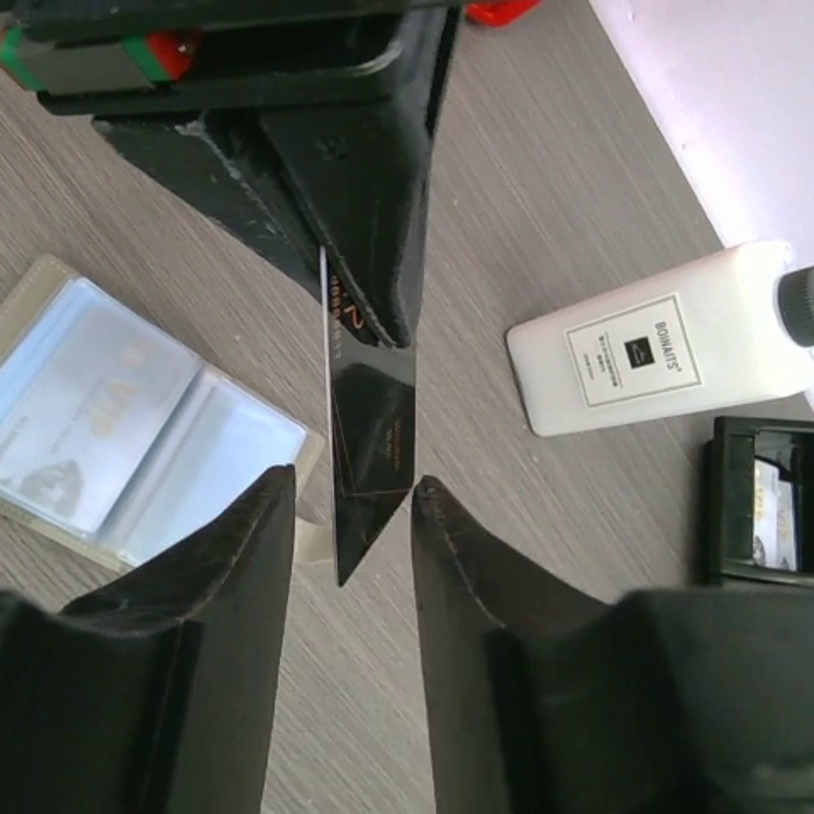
Input: Not the length, the width: how wide is the pale grey-white credit card seen at column 63, row 457 in inches? Format: JSON
Output: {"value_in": 2.2}
Input: Measure longest side of the pale grey-white credit card seen at column 63, row 457. I need it in inches. Format: JSON
Output: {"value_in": 3.7}
Input: If I drew a straight line from the card holder seen at column 78, row 419 to the pale grey-white credit card seen at column 63, row 457, how long would it be in inches? Format: JSON
Output: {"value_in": 0.7}
